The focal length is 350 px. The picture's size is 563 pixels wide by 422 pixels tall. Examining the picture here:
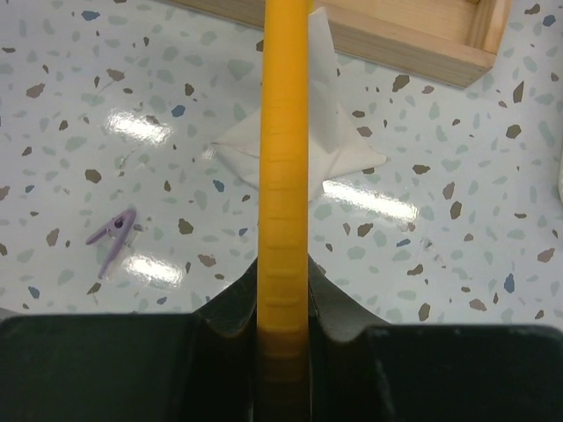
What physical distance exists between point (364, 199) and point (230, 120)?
172 millimetres

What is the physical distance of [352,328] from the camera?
0.067 meters

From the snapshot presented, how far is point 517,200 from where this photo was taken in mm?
389

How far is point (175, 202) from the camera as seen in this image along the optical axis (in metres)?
0.379

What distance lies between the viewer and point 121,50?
1.247 ft

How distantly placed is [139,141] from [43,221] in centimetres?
13.8

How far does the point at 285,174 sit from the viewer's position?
0.072m

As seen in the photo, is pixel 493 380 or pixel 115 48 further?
pixel 115 48

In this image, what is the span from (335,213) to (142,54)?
278 mm

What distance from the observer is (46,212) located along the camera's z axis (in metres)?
0.376

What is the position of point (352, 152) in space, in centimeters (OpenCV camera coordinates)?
(7.1, -7.1, 38.5)

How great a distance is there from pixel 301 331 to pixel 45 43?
462mm

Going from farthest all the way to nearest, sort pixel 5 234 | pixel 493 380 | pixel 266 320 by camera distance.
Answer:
pixel 5 234
pixel 266 320
pixel 493 380

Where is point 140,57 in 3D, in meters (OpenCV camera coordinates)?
(-0.165, -0.176, 0.381)

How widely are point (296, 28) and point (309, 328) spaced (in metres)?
0.067

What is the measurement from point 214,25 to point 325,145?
185 millimetres

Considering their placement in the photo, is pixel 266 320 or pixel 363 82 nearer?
pixel 266 320

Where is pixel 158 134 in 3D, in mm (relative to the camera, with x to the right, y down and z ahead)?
(-143, -90, 380)

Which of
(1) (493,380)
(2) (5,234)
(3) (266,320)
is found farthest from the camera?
(2) (5,234)

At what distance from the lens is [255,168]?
0.382m

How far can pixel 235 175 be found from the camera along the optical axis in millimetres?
381

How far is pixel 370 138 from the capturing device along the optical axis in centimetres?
38.6
